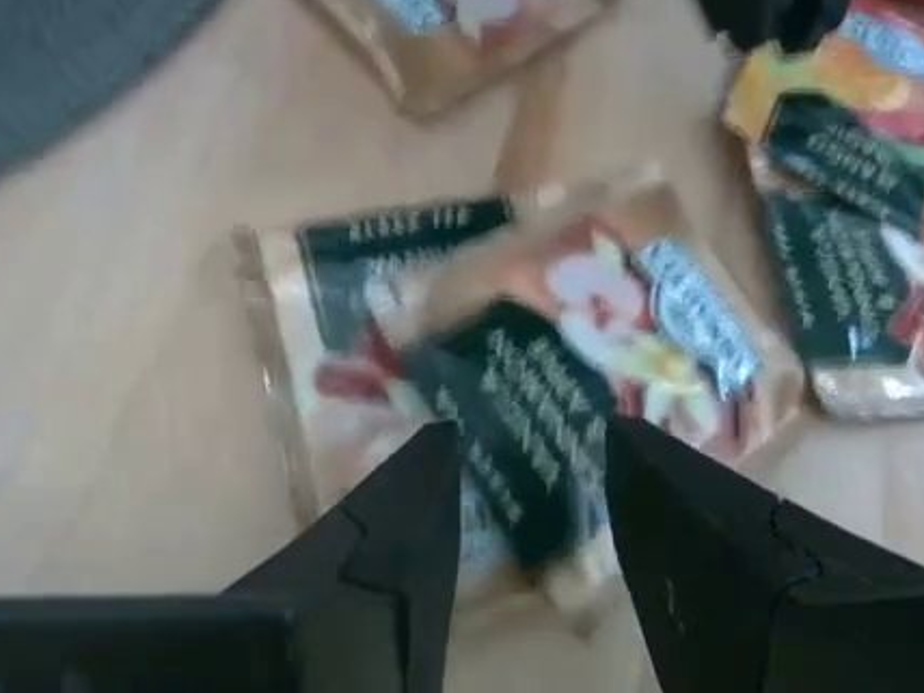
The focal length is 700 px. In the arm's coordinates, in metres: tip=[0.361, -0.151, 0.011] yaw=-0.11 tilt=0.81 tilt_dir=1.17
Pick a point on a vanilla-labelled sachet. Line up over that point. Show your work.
Vanilla-labelled sachet: at (512, 359)
Where the gripper would land: (516, 442)
Gap right in the picture ≈ 0.000 m
Gap up in the picture ≈ 0.014 m
Picture right, in the arm's axes = (cos(yaw), sin(yaw)) = (cos(-0.11), sin(-0.11)) = (0.994, -0.110)
Picture up, in the arm's axes = (-sin(yaw), cos(yaw)) = (0.110, 0.994)
Move = gap right × picture right + gap up × picture up = 0.000 × (0.994, -0.110) + 0.014 × (0.110, 0.994) = (0.002, 0.014) m
New position = tip + move = (0.361, -0.151) + (0.002, 0.014) = (0.363, -0.137) m
Distance to move = √(0.002² + 0.014²) = 0.014 m
Already lined up (within 0.02 m)? 0.014 < 0.02, so yes
